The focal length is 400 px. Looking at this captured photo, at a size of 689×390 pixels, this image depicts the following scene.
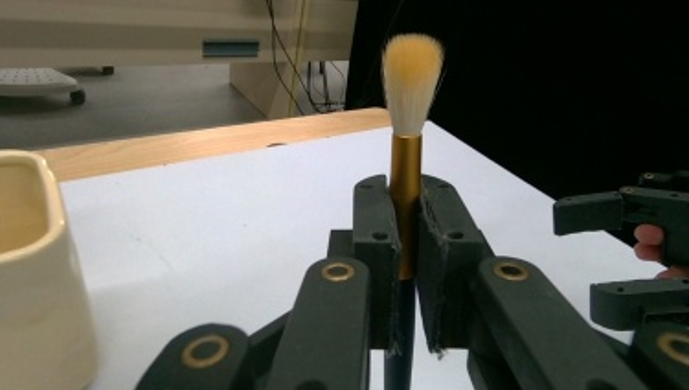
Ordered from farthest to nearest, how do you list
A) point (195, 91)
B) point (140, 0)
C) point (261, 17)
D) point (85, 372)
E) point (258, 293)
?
point (195, 91)
point (261, 17)
point (140, 0)
point (258, 293)
point (85, 372)

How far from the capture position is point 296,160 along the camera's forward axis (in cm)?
45.5

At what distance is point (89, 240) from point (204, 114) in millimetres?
1535

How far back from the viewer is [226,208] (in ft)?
1.20

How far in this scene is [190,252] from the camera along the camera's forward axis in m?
0.32

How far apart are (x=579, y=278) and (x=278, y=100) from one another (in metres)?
1.54

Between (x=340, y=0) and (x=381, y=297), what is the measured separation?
1701mm

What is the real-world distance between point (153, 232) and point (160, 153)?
155 millimetres

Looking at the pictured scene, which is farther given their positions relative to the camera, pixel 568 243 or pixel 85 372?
pixel 568 243

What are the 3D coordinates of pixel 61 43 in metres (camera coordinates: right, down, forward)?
(-0.802, -0.431, 1.147)

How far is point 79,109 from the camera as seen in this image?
1.58m

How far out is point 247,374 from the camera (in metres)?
0.06

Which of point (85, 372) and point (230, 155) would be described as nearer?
point (85, 372)

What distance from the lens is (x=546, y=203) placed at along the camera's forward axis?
0.48 meters

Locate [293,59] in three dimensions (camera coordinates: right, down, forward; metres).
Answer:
(-0.206, -0.546, 1.607)

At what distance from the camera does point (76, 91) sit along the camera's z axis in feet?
5.20

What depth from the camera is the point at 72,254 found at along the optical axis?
0.18m
